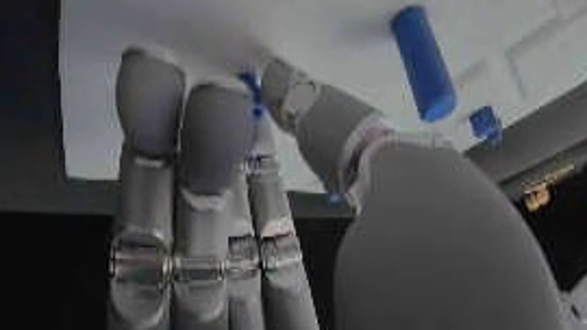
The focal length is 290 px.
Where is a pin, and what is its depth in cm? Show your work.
Pixel: (425, 64)
Opposite edges: (405, 7), (442, 118)
Apparent size = √((442 − 405)² + (118 − 7)²) = 117 px
Actual size ≈ 4.0 cm
Distance = focal length × actual size / apparent size = 290 × 4.0 / 117 = 9.9 cm
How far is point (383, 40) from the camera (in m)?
0.14
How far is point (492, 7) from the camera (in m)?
0.13
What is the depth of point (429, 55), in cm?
10.1
